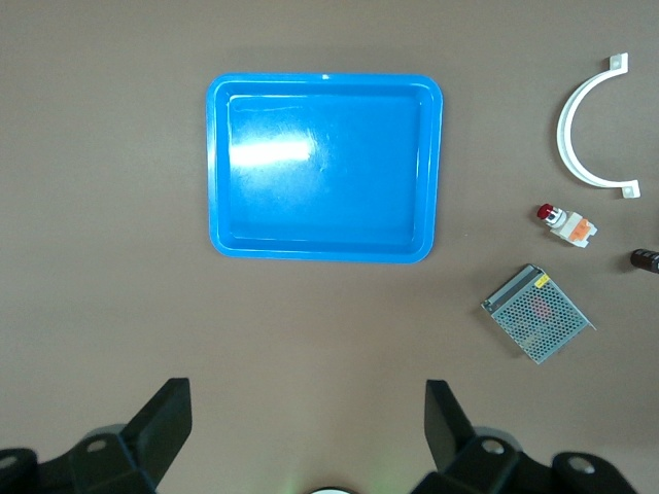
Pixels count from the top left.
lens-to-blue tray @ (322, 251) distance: 61 cm
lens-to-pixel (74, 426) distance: 70 cm
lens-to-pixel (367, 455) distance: 68 cm
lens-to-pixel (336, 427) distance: 68 cm
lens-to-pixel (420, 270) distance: 62 cm
